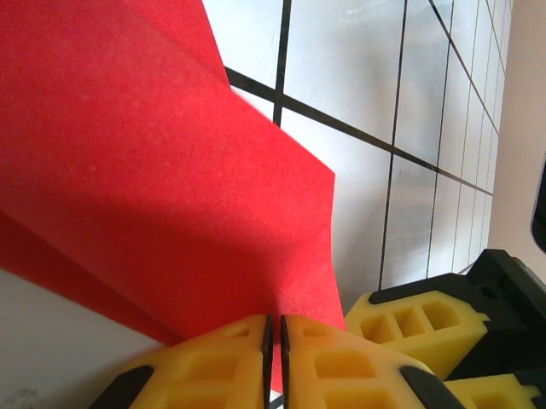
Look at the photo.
### Could you estimate how far point (171,89) is from the camera?
A: 0.01m
B: 0.02m
C: 0.07m
D: 0.04m
C

### What's the camera-distance offset of point (515,126) beyond point (428,338)?
A: 0.25m
B: 0.49m
B

### Estimate depth: point (111,348).
A: 0.17m
B: 0.11m
C: 0.07m
D: 0.04m
C

### distance from camera to point (474,118)?
A: 0.24m
B: 0.37m
B

### Guess how far point (443,147) is from the lens.
A: 0.27m
B: 0.47m
C: 0.15m
D: 0.84m
A

